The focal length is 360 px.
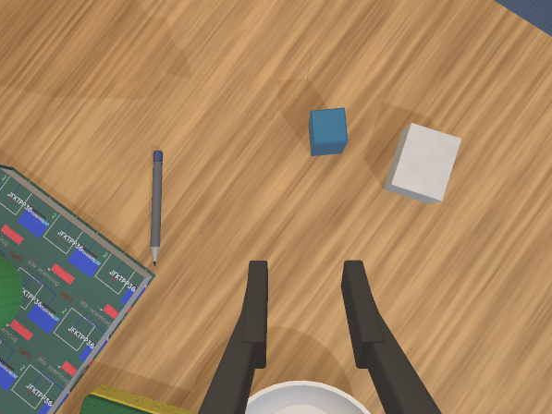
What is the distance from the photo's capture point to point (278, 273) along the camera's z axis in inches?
11.22

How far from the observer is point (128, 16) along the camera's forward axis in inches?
12.22

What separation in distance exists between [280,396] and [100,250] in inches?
6.73

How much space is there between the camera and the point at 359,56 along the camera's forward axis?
29.7cm

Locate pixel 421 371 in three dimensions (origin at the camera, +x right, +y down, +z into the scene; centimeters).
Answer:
(11.0, 12.4, 27.3)

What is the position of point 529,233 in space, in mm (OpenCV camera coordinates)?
(195, 20, 278)

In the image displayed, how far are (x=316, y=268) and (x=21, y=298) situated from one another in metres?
0.222

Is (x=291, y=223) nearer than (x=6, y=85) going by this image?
Yes

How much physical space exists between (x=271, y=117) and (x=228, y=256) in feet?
0.384

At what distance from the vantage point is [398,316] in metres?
0.277

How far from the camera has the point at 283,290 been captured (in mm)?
284

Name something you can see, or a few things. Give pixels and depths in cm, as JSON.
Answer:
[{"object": "block", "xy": [327, 131], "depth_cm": 25.4}, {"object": "book", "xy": [55, 299], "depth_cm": 27.0}, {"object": "pen", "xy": [156, 203], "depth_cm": 28.8}]

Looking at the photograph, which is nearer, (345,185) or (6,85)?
(345,185)

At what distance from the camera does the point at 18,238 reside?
0.903 ft

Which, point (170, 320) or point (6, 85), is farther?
point (6, 85)

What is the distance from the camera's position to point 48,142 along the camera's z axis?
0.304m

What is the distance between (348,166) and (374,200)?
0.113 feet

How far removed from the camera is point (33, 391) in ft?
0.869
